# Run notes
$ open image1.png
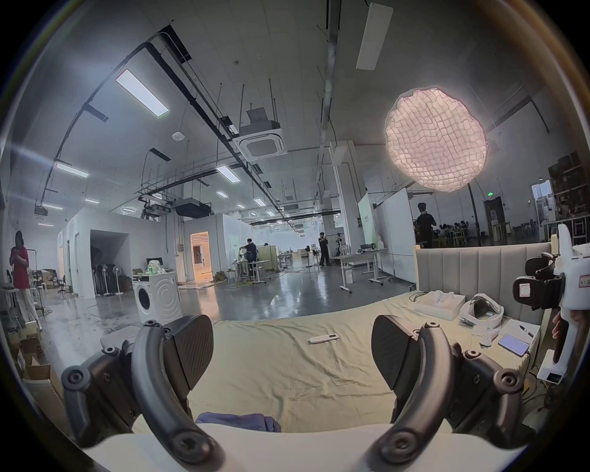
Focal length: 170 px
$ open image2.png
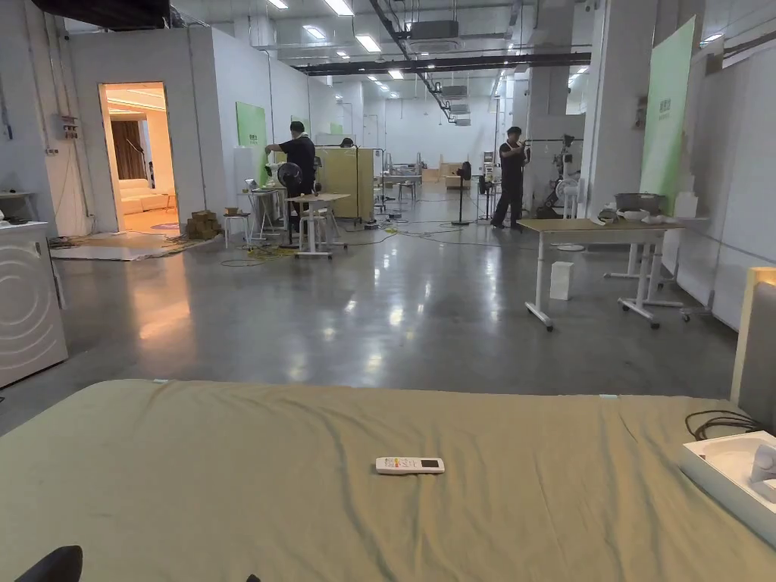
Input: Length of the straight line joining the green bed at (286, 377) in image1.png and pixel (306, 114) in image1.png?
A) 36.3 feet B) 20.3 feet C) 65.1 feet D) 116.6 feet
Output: B
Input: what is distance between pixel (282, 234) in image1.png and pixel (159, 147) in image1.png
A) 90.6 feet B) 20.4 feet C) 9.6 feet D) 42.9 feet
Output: B
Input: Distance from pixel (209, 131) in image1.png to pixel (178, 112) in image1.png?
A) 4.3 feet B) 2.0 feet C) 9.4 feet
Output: A
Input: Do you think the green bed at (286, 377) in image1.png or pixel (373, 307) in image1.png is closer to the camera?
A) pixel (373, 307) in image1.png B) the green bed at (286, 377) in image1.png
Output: B
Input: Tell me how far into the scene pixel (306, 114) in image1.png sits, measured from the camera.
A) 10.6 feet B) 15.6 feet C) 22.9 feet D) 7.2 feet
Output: B
